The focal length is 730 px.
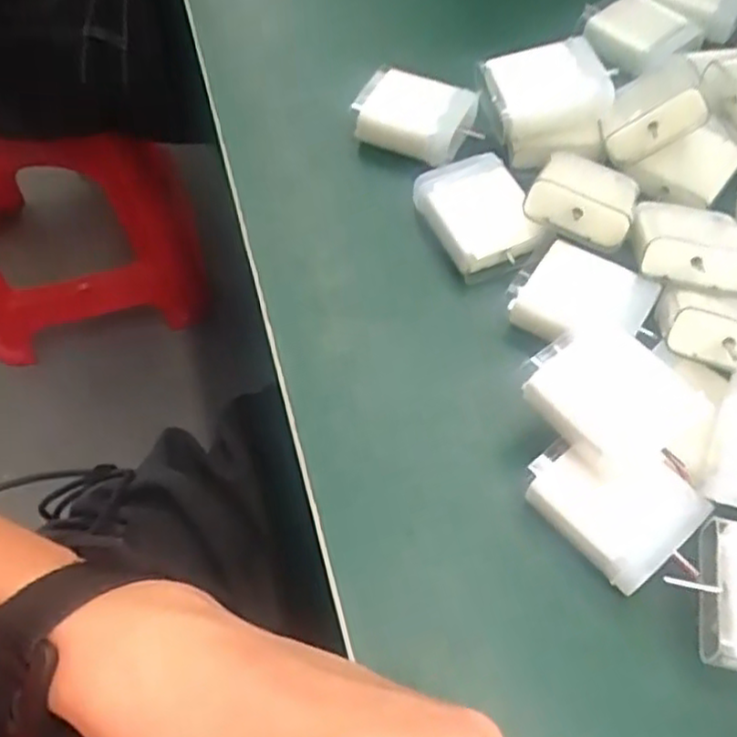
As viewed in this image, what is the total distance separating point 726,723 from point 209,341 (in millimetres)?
1051

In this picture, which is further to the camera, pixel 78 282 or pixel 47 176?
pixel 47 176

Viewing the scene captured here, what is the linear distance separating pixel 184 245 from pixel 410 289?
2.762 ft

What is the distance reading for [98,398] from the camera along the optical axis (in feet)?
4.014

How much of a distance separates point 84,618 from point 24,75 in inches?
25.66

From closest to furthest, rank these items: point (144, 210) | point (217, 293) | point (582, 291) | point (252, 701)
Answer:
1. point (252, 701)
2. point (582, 291)
3. point (144, 210)
4. point (217, 293)

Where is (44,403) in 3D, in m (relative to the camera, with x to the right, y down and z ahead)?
(-0.546, 0.059, 1.221)

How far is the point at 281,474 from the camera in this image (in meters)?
0.437

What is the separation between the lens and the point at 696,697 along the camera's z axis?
0.766 feet

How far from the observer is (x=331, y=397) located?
282 mm

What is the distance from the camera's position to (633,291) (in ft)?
0.933

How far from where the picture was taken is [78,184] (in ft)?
4.144

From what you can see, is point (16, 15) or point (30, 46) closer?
point (16, 15)

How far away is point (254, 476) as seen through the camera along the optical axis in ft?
1.442

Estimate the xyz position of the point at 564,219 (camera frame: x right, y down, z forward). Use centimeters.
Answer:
(7.9, -6.1, 29.5)

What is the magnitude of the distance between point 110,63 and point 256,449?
0.381m

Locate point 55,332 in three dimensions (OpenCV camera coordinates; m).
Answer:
(-0.480, -0.055, 1.113)

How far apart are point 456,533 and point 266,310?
0.120 m

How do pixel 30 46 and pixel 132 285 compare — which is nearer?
pixel 30 46

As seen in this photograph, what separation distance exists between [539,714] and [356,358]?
14.4 centimetres

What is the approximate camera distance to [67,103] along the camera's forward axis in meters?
0.755

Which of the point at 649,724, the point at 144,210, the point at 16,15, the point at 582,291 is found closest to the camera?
the point at 649,724

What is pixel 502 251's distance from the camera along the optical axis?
304 mm
